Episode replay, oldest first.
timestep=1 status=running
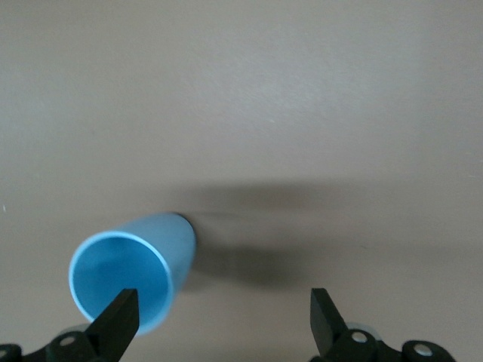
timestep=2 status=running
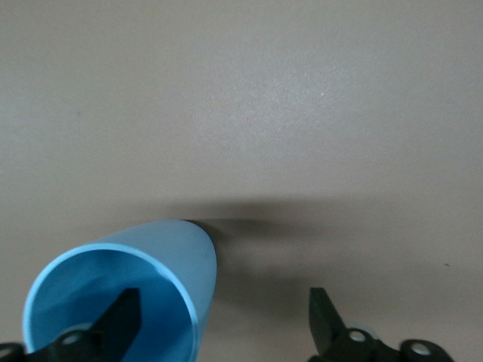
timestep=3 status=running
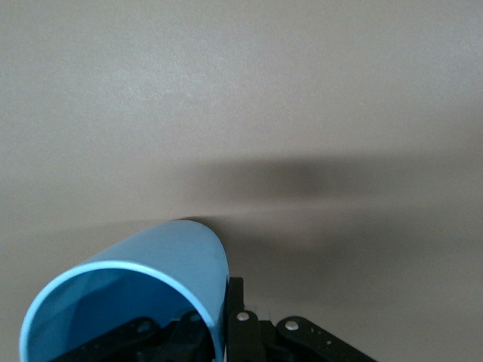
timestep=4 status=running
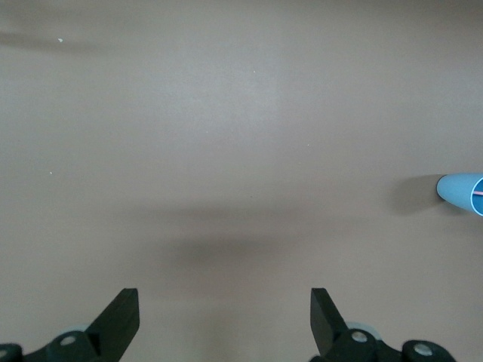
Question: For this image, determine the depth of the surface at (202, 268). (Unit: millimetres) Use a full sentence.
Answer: The distance between the camera and the surface at (202, 268) comes out to 616 mm.

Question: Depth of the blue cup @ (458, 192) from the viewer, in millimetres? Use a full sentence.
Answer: From the viewpoint of this photo, the blue cup @ (458, 192) is 552 mm away.

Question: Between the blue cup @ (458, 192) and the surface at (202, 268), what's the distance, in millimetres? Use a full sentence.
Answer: Measured in 3D, the distance from the blue cup @ (458, 192) to the surface at (202, 268) is 526 mm.

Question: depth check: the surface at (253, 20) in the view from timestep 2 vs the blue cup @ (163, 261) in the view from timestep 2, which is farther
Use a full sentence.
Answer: Of the two, the surface at (253, 20) in the view from timestep 2 and the blue cup @ (163, 261) in the view from timestep 2, the farther is the surface at (253, 20) in the view from timestep 2.

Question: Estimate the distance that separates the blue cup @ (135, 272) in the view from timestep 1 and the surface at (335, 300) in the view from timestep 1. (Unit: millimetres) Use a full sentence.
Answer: The real-world distance between the blue cup @ (135, 272) in the view from timestep 1 and the surface at (335, 300) in the view from timestep 1 is approximately 199 mm.

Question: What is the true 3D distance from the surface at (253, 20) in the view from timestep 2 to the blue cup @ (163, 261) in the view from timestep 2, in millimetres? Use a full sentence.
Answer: From the surface at (253, 20) in the view from timestep 2 to the blue cup @ (163, 261) in the view from timestep 2 it is 163 mm.

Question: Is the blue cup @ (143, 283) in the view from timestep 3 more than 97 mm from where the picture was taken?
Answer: Yes.

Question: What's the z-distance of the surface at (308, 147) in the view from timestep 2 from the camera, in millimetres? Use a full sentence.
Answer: The surface at (308, 147) in the view from timestep 2 is at a depth of 203 mm.

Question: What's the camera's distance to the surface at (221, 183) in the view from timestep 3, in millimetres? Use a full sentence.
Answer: The surface at (221, 183) in the view from timestep 3 appears at a camera distance of 196 mm.

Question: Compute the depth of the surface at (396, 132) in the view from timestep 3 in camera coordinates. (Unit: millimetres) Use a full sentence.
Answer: Relative to the camera, the surface at (396, 132) in the view from timestep 3 sits at a depth of 189 mm.

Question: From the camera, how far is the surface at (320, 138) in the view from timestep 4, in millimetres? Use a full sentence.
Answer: The estimated depth of the surface at (320, 138) in the view from timestep 4 from the camera is 581 mm.

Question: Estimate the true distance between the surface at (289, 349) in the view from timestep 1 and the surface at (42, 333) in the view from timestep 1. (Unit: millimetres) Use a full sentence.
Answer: Measured in 3D, the distance from the surface at (289, 349) in the view from timestep 1 to the surface at (42, 333) in the view from timestep 1 is 286 mm.

